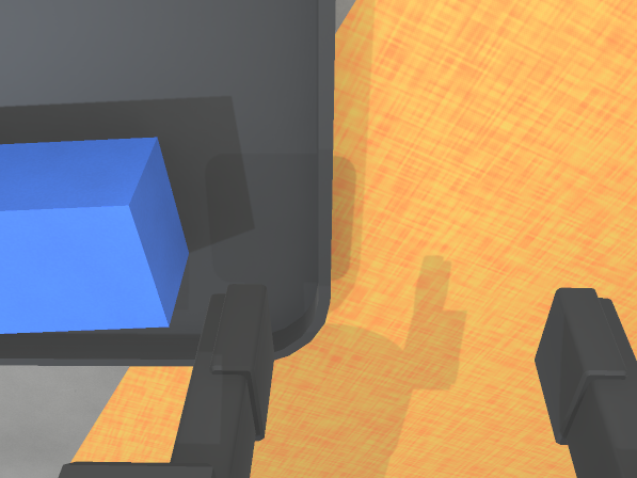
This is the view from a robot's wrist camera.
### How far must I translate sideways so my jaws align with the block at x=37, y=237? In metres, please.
0.095 left

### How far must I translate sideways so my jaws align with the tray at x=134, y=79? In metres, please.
0.072 left

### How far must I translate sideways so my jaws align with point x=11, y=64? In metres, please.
0.105 left

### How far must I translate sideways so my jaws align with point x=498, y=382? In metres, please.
0.054 right

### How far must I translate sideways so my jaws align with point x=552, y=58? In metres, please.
0.046 right

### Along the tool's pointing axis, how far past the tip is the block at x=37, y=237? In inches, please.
2.0

